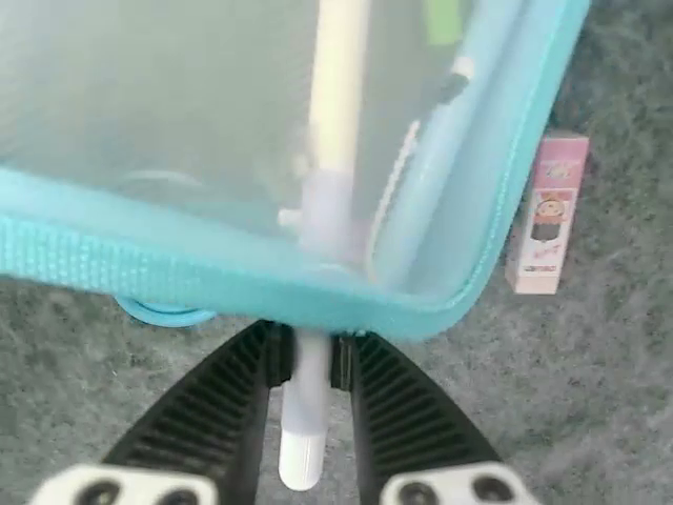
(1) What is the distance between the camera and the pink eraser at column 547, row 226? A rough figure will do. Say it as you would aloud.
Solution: Seven inches
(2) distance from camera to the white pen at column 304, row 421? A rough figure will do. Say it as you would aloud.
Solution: Five inches
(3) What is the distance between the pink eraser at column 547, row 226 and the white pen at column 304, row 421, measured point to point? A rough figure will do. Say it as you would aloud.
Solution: Four inches
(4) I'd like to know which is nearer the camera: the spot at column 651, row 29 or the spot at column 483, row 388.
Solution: The spot at column 651, row 29
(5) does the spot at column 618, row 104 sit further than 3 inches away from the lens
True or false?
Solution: True
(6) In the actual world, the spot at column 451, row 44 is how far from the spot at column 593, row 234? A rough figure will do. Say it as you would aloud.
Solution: Four inches
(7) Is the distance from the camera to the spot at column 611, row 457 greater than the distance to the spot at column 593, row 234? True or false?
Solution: True
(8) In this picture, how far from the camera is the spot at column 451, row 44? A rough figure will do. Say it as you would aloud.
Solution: Six inches
